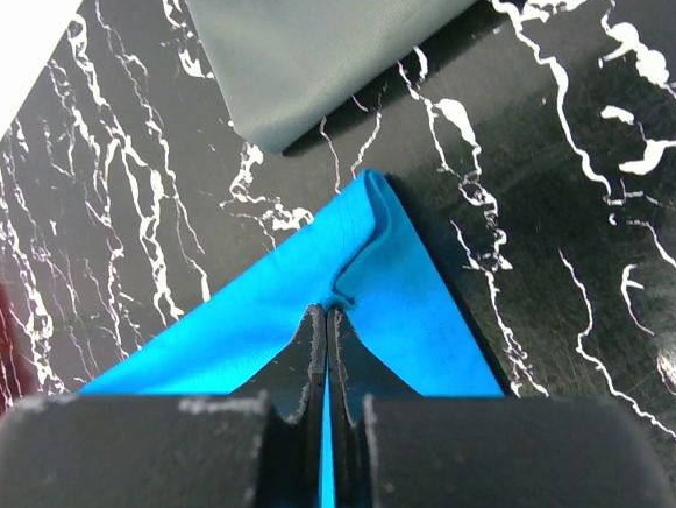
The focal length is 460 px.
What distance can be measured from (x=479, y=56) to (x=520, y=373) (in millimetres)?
144

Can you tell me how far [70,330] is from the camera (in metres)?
0.414

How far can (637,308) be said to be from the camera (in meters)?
0.180

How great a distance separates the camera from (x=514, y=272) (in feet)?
0.668

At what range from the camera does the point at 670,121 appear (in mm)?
171

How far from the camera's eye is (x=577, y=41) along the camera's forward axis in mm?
187

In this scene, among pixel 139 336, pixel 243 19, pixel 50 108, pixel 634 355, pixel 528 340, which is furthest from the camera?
pixel 50 108

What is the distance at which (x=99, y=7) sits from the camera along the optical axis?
36.4cm

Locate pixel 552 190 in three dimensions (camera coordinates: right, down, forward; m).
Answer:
(0.091, -0.027, 0.194)

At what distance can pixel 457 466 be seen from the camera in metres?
0.031

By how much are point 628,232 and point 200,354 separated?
259 mm

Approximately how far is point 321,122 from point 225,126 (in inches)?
3.03

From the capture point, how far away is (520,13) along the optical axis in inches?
7.77

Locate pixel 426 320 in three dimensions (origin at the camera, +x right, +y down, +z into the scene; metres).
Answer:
(0.044, 0.033, 0.227)

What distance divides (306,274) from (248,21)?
5.56 inches

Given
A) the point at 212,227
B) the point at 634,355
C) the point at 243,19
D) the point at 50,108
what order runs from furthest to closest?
the point at 50,108 > the point at 212,227 > the point at 243,19 > the point at 634,355

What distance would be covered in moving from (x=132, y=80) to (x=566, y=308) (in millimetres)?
335

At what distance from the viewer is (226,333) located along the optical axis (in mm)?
299

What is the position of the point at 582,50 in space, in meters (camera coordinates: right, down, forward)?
(0.099, -0.083, 0.186)

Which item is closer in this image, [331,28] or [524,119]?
[524,119]

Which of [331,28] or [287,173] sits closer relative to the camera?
[331,28]

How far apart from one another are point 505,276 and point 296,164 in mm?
132

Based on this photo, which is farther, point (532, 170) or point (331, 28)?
point (331, 28)
